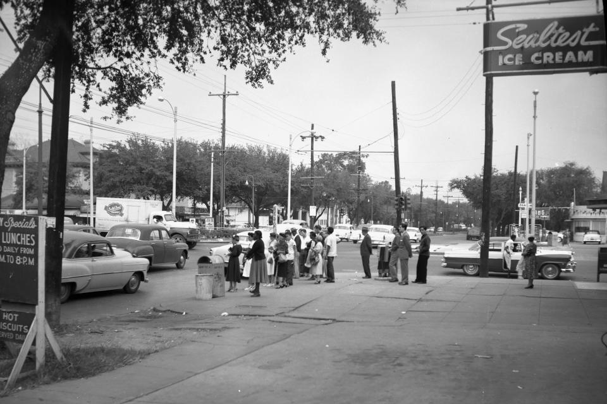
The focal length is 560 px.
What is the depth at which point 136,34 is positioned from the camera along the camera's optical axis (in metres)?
10.9

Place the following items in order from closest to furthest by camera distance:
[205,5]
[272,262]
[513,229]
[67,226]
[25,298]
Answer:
[25,298], [205,5], [272,262], [67,226], [513,229]

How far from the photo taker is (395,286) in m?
16.1

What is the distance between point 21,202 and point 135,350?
1570cm

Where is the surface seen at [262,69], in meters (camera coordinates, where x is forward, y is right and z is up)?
(11.59, -0.84, 2.74)

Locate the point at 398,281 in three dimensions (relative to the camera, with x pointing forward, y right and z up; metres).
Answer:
(17.27, 2.93, -2.46)

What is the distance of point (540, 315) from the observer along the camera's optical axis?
1157 cm

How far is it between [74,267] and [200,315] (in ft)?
12.3

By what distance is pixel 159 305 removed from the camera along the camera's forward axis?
13.2 m

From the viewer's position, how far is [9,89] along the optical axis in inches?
310

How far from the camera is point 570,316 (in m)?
11.4

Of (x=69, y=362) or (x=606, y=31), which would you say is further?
(x=69, y=362)

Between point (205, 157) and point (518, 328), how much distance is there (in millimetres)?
50973

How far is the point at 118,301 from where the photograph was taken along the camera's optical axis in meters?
14.2

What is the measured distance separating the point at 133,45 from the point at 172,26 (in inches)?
37.6

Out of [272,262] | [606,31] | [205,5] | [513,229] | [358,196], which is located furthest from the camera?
[358,196]

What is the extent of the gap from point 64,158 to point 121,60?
7.68 ft

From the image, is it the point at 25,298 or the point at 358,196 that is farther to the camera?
the point at 358,196

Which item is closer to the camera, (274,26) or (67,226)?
(274,26)

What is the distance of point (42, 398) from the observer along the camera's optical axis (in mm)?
5949

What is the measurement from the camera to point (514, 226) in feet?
152

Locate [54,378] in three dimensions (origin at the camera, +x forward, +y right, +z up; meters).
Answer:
(6.61, -2.93, -2.08)

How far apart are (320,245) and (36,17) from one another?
34.6 ft
